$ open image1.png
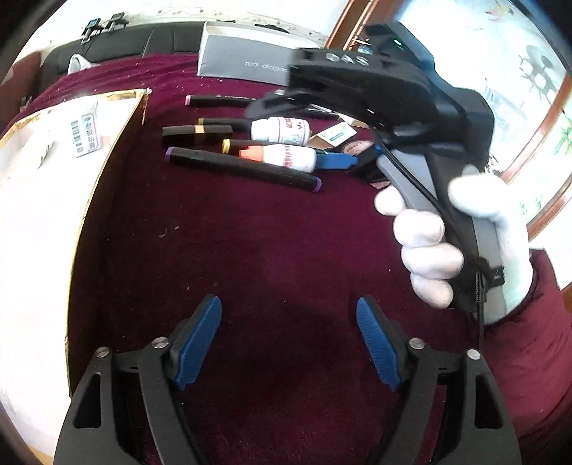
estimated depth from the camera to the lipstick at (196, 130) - 186 mm
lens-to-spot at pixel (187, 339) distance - 75 mm
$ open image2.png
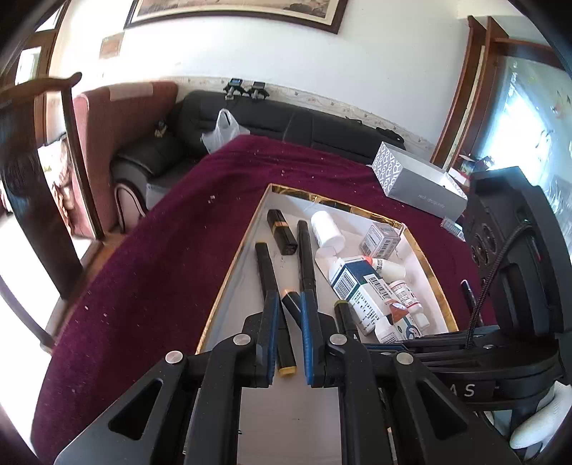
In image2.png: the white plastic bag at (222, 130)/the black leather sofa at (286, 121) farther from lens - the black leather sofa
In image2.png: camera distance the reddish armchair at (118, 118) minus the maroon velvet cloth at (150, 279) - 599 mm
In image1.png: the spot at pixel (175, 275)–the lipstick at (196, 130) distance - 148 mm
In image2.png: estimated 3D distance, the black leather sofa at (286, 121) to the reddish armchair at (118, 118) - 1060 mm
